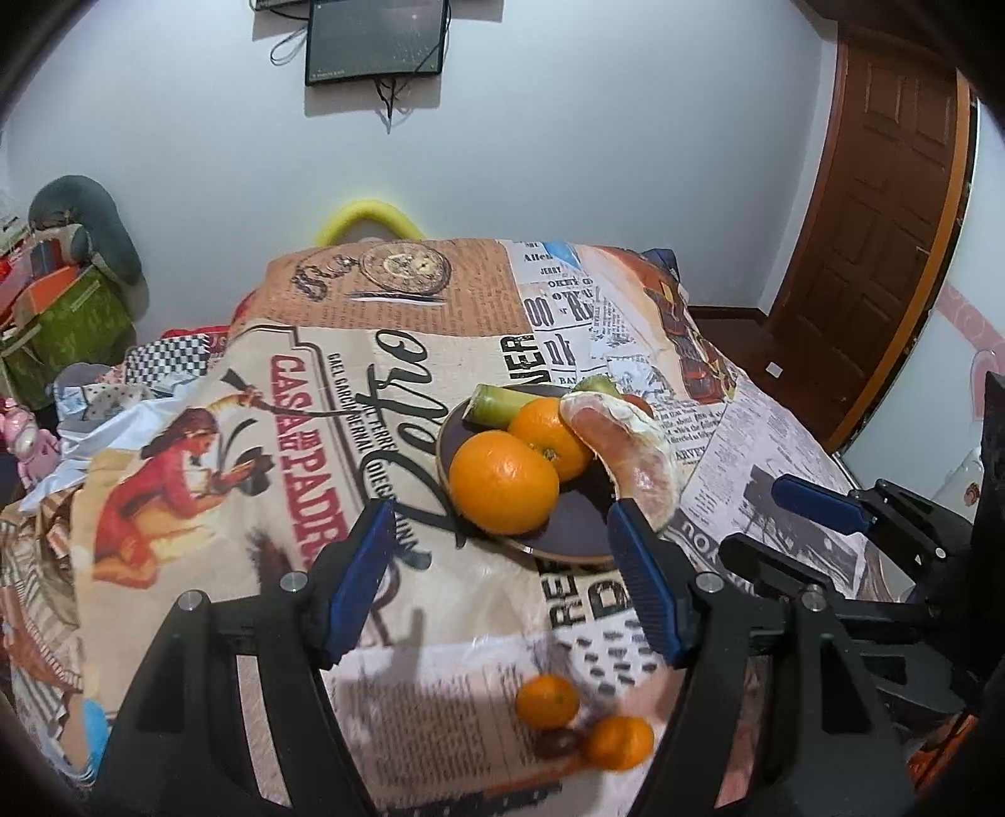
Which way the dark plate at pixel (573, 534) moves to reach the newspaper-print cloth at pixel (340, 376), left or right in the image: left.
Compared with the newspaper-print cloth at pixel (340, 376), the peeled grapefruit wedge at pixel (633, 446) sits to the right in the photo.
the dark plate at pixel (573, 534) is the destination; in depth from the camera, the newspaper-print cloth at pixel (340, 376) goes closer
